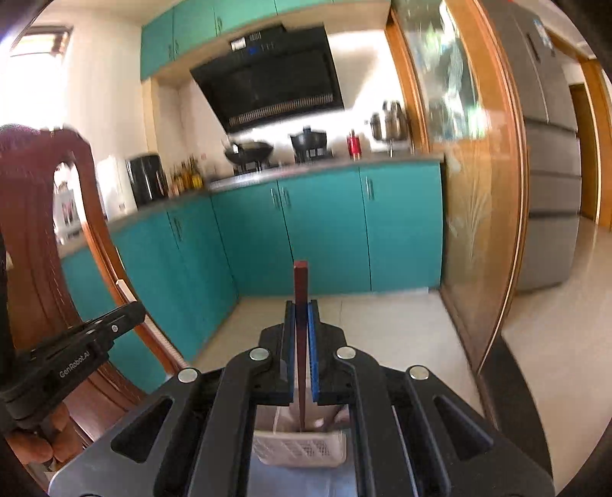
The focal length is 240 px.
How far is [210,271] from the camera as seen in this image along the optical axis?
1.234 metres

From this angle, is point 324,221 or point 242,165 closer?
point 324,221

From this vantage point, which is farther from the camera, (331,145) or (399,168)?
(331,145)

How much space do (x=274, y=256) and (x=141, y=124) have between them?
1.329 metres

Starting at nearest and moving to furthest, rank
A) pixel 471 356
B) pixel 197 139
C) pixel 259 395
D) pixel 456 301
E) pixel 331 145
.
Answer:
pixel 259 395 < pixel 471 356 < pixel 456 301 < pixel 331 145 < pixel 197 139

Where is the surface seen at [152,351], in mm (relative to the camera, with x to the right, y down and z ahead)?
(-264, 182, 324)

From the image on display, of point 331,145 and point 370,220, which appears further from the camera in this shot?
point 331,145

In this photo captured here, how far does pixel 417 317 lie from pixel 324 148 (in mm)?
1078

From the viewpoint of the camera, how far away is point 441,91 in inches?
30.83

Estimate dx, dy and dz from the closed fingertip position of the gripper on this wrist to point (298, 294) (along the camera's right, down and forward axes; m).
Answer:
(-0.003, -0.012, -0.007)

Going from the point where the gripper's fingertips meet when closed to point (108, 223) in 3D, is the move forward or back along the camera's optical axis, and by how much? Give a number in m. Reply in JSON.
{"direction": "forward", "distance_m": 0.496}

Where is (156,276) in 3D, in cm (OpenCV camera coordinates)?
(-61.6, 12.1, 85.0)

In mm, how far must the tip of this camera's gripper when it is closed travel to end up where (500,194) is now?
758

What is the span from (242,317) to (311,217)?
71.1 centimetres

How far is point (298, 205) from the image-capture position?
119.9cm

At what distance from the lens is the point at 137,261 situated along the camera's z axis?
76.2 centimetres

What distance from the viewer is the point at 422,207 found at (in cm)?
107.1

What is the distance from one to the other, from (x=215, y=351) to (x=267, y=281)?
1.726 ft

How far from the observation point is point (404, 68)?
1.129 m

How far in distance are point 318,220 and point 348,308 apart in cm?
51.4

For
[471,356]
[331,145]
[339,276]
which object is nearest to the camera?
[471,356]

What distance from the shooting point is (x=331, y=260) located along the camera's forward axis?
1.279 meters

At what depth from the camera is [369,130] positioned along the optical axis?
1.410m

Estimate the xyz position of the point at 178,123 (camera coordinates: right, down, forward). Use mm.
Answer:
(-1032, -1033, 1561)

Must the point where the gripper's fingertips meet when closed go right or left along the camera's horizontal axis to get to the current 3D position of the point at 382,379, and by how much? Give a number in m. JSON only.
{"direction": "right", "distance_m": 0.025}

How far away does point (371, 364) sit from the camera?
7.2 centimetres

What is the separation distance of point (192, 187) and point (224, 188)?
0.529 metres
